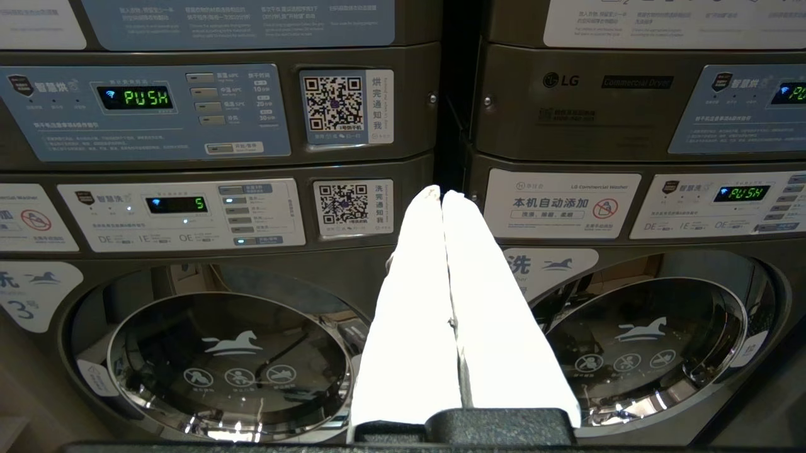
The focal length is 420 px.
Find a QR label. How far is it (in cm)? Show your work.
Location: (354, 202)
Edges: (316, 208), (393, 207)
Size in pixels = √((393 − 316)² + (208 − 207)²) = 77 px
True size ≈ 10.1 cm
Depth = focal length × true size / size in pixels = 420 × 10.1 / 77 = 55.1 cm
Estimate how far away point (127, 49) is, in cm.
40.3
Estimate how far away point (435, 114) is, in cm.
51.0
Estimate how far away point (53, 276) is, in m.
0.598
